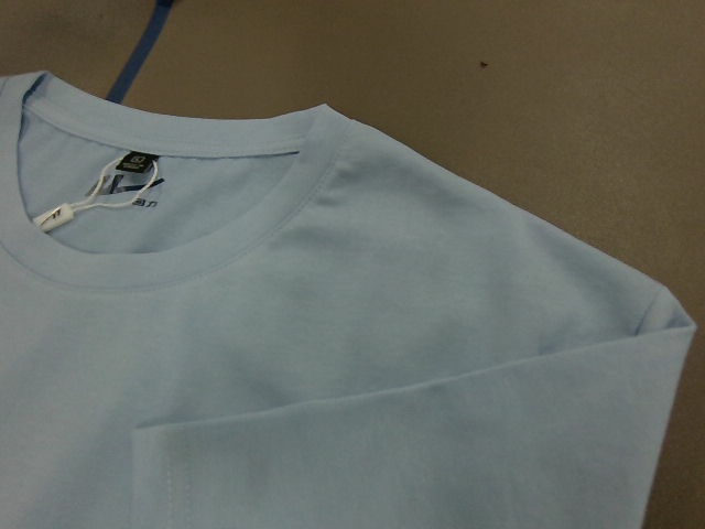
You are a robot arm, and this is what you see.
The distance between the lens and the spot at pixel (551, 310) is 20 cm.
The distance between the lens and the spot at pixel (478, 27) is 26 cm.
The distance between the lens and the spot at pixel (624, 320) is 19 cm.
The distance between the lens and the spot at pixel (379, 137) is 24 cm.
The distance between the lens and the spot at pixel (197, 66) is 28 cm.
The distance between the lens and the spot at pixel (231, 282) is 22 cm.
